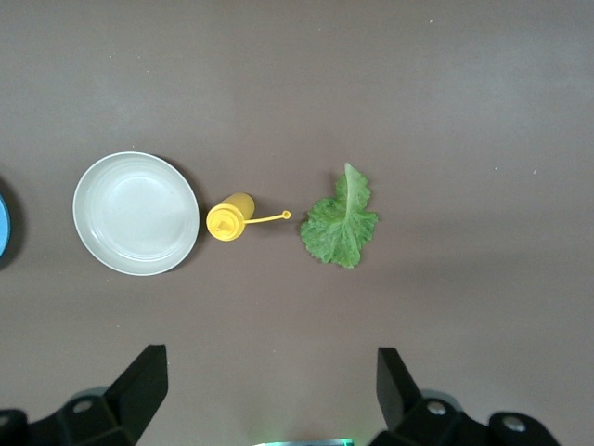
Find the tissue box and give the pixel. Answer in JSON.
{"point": null}
Give a pixel on a lettuce leaf, and its distance along the optical axis in cm. Answer in JSON.
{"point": [339, 221], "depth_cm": 57}
